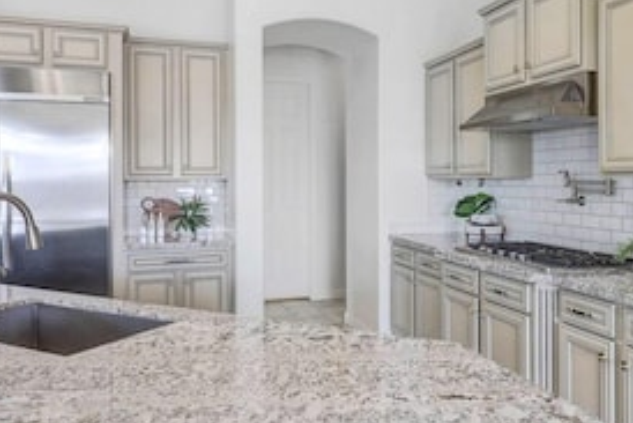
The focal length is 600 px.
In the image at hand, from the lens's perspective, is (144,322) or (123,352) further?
(144,322)

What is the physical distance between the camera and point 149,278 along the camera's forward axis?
434 centimetres

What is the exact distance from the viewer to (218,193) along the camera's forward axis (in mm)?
4916

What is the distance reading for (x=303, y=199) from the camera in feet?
21.0

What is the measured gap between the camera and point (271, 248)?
250 inches

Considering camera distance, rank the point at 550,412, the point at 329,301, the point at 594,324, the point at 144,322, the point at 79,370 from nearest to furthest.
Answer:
the point at 550,412 < the point at 79,370 < the point at 144,322 < the point at 594,324 < the point at 329,301

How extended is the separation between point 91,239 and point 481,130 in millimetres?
2652

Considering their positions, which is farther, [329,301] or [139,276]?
[329,301]

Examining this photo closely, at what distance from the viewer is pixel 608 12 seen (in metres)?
2.65

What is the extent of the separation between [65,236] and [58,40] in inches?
52.4

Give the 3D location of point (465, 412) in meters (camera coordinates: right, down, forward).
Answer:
(0.27, 0.35, 1.05)

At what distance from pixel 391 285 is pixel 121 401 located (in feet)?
11.1

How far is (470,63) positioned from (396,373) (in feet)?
10.1

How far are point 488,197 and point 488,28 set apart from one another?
1.24 meters

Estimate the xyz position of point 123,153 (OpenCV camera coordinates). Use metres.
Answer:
(-1.36, -0.42, 4.39)

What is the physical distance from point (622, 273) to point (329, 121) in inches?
166

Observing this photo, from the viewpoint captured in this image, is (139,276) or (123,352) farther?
(139,276)

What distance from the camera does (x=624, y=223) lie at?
3022 mm

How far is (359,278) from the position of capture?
4890 mm

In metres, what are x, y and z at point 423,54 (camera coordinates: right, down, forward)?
(0.86, -1.23, 4.58)

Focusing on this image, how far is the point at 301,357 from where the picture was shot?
1437mm

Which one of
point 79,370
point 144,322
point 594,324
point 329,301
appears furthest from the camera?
point 329,301

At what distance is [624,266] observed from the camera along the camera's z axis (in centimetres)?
272
